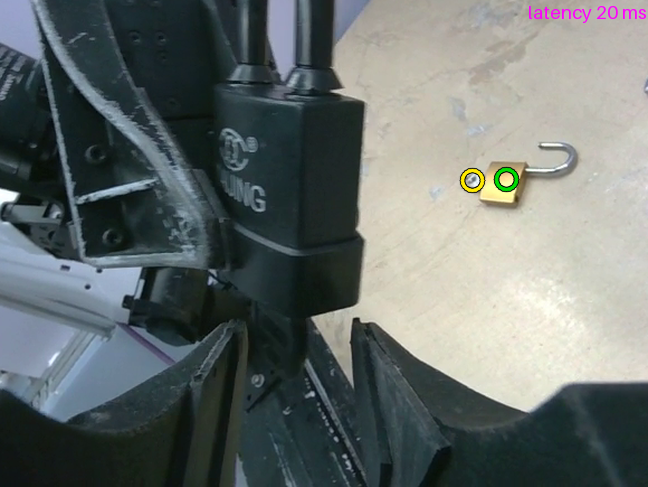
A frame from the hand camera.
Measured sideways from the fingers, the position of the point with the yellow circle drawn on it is 6.0 in to the right.
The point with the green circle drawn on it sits 12.1 in from the gripper's fingertips.
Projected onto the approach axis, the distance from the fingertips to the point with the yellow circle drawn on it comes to 9.6 in.
